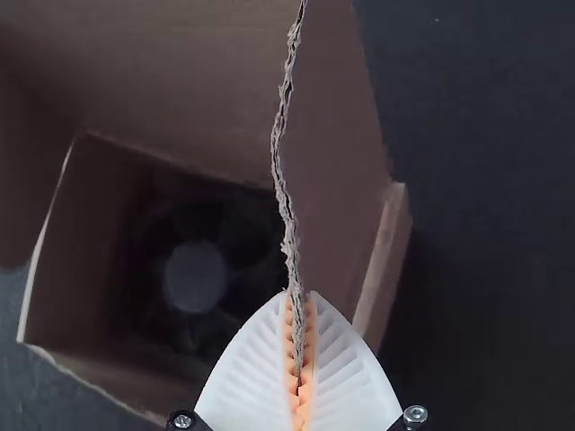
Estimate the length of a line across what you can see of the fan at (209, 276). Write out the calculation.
Physical span: about 8.9 cm
Edge pixels: (204, 201), (215, 359)
Span in the image = sqrt((215 - 204)^2 + (359 - 201)^2) = 158 px
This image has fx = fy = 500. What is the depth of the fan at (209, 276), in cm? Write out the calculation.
Distance from the camera = focal length * physical span / span in the image = 500 * 8.9 / 158 = 28.2 cm
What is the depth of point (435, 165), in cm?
27.6
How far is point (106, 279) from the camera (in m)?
0.28
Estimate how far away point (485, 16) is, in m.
0.29
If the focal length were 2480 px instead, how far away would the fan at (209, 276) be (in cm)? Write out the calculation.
Distance from the camera = focal length * physical span / span in the image = 2480 * 8.9 / 158 = 139.7 cm
